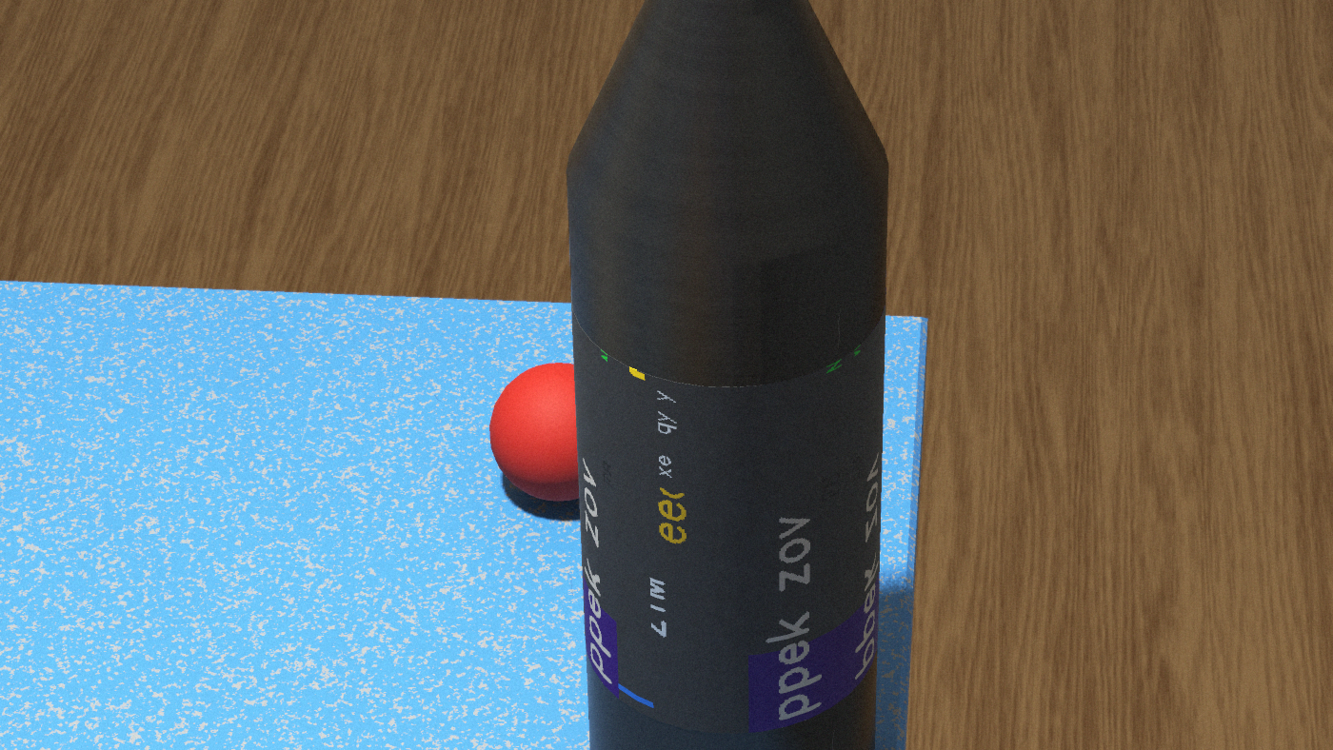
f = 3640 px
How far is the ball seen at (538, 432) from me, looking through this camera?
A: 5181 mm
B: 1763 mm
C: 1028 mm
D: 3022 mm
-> C
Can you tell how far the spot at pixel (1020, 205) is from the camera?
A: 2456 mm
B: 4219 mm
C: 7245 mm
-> A
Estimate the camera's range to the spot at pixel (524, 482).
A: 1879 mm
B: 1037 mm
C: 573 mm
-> B
